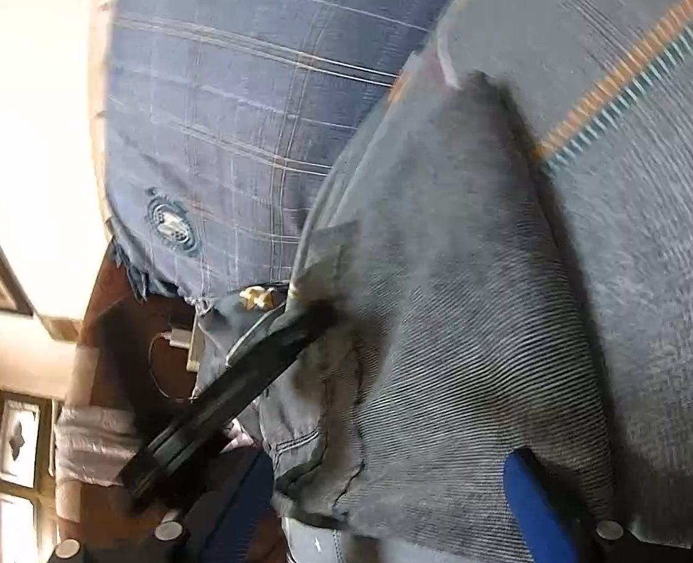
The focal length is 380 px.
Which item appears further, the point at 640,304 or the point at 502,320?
the point at 502,320

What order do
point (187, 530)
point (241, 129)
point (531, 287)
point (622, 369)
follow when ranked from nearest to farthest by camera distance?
point (187, 530) → point (622, 369) → point (531, 287) → point (241, 129)

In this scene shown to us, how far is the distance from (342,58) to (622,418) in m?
0.45

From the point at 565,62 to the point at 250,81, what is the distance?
1.399 feet

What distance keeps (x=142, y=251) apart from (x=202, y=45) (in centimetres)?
51.1

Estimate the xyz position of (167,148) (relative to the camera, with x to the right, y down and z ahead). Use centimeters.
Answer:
(-30.1, -23.2, 56.8)

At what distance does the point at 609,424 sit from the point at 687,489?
0.03 m

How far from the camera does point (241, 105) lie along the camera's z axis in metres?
0.48

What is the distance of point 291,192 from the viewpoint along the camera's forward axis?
569mm

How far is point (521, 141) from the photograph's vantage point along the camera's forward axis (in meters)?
0.14

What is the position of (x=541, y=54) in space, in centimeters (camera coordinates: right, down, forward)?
(8.2, -10.7, 13.4)

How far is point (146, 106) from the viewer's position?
0.51 metres

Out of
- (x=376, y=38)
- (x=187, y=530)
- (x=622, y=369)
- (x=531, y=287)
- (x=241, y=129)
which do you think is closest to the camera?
(x=187, y=530)

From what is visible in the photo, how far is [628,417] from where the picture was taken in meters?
0.08

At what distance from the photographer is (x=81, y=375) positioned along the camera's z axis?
0.75 meters

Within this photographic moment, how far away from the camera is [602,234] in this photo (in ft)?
0.33

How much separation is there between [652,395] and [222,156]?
59.4cm

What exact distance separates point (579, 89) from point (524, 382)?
0.365 ft

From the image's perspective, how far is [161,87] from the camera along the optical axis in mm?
482

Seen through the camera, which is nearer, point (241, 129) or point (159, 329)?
point (241, 129)

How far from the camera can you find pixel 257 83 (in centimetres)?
44.6

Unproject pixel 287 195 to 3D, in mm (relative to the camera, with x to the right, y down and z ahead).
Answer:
(-91, -133, 576)

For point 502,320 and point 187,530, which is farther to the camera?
point 502,320
